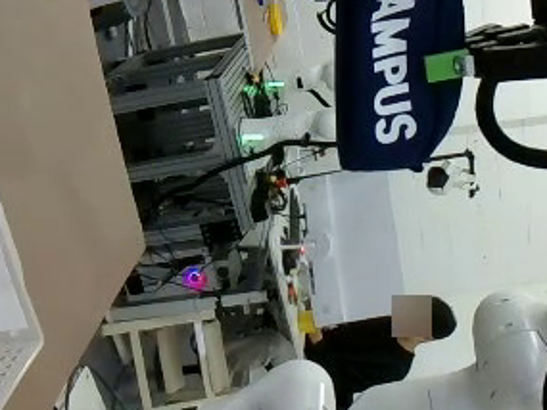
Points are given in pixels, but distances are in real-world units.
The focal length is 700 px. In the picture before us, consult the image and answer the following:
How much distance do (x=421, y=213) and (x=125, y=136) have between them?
88.70 inches

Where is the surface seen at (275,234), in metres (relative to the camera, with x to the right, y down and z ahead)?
(0.006, 0.111, 2.611)

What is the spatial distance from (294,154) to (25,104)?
86.80 inches

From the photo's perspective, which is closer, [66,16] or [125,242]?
[66,16]

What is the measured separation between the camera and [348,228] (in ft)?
8.430

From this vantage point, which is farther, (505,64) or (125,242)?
(125,242)

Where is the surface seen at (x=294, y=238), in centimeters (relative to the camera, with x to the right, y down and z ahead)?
(8.4, 13.5, 281.1)

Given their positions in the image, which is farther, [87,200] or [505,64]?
[87,200]

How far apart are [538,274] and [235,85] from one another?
111.51 inches

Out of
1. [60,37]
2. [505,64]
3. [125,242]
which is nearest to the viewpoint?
[505,64]

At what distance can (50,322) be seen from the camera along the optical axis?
2.428 feet

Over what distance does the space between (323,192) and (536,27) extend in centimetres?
205.8

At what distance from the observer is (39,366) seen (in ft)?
2.300

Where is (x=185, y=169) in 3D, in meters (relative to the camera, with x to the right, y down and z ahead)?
(-0.329, -0.132, 2.576)

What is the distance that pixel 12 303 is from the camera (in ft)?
1.864

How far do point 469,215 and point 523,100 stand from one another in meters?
0.814

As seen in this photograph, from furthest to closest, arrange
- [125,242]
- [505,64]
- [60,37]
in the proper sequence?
[125,242] > [60,37] > [505,64]

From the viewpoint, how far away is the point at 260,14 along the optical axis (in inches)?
101.17

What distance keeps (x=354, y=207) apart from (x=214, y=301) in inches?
28.09

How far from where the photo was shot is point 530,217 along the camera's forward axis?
427.9 cm

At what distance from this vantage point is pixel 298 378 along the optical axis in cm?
92.3

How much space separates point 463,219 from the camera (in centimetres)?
434.9

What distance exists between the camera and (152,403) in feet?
9.454
